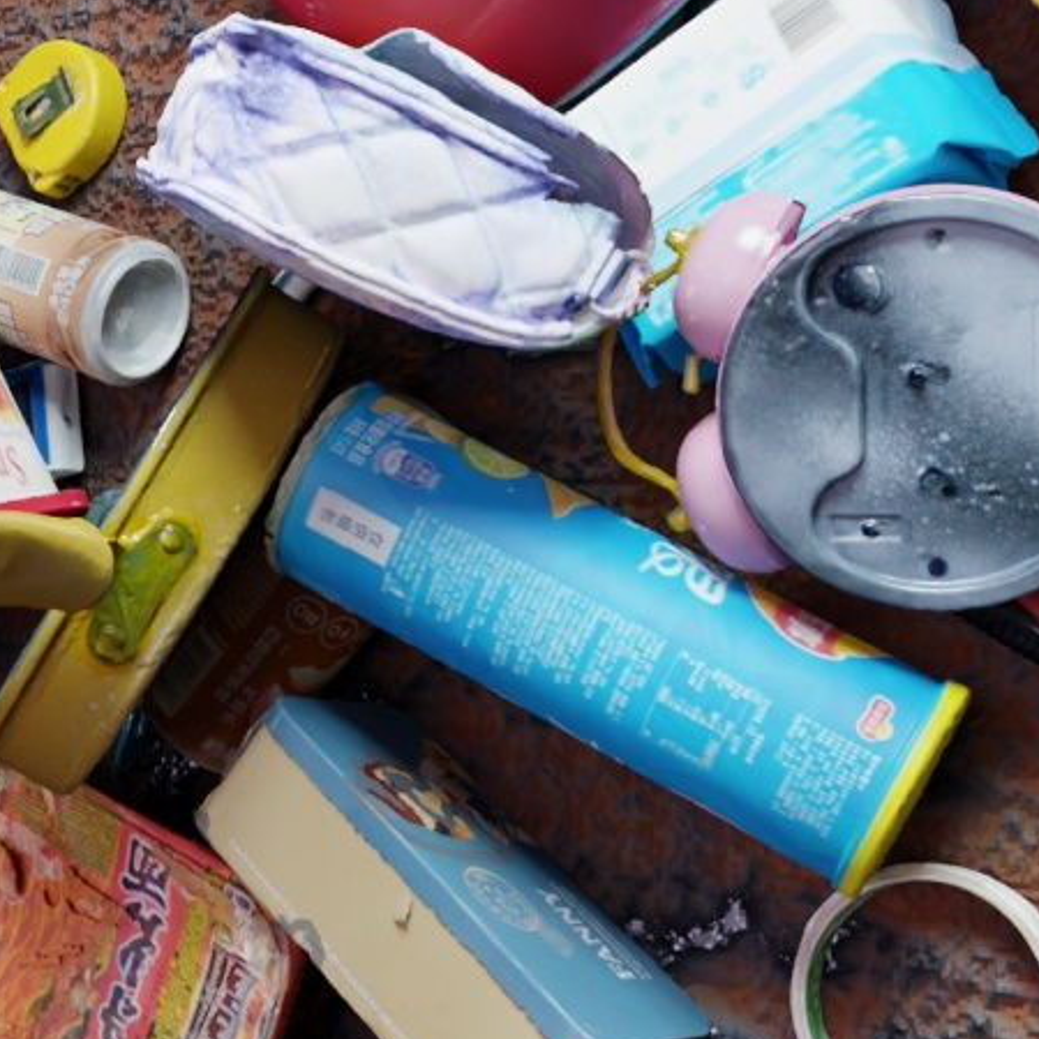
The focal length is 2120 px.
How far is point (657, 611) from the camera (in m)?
0.618
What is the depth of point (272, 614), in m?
0.737
